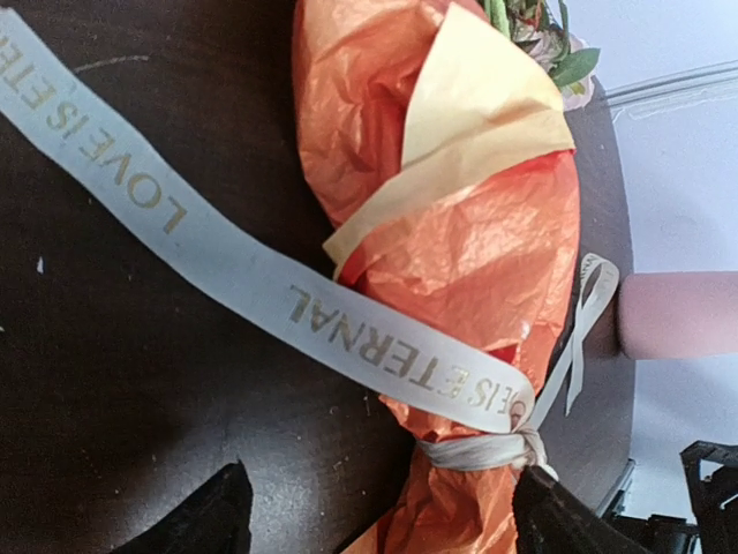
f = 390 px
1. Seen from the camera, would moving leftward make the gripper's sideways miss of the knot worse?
yes
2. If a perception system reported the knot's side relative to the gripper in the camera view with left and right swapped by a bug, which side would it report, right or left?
left
